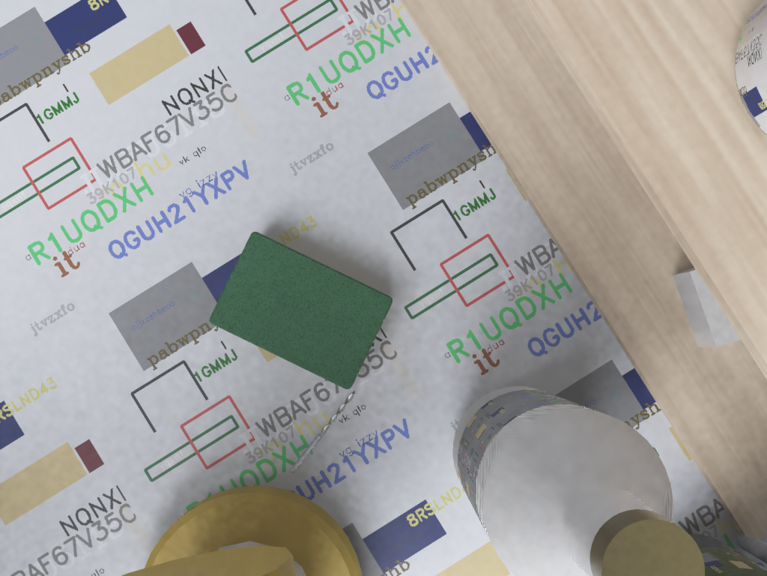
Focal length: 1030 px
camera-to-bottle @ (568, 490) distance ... 36.8 centimeters.
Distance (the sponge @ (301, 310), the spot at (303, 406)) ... 6.4 centimeters.
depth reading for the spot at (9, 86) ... 60.9 centimeters.
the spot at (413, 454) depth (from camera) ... 60.0 centimeters.
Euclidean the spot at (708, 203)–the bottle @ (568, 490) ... 11.7 centimeters.
